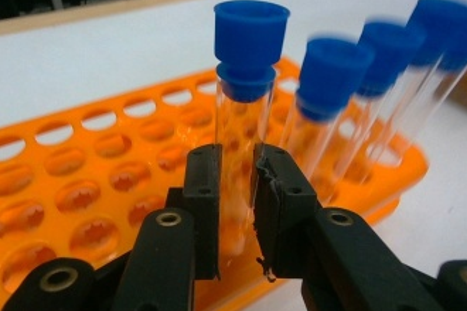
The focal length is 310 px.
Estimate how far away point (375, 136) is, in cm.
12.7
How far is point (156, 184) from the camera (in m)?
0.134
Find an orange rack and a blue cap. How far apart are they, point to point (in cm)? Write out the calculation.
Orange rack: at (38, 191), depth ≈ 12.9 cm
Blue cap: at (338, 58), depth ≈ 7.4 cm
Gap in the image plane ≈ 11.0 cm
Depth gap = 12.9 - 7.4 = 5.5 cm
Straight-line distance = √(gap in the image plane² + depth gap²) = √(11.0² + 5.5²) = 12.3 cm
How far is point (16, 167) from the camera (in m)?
0.139
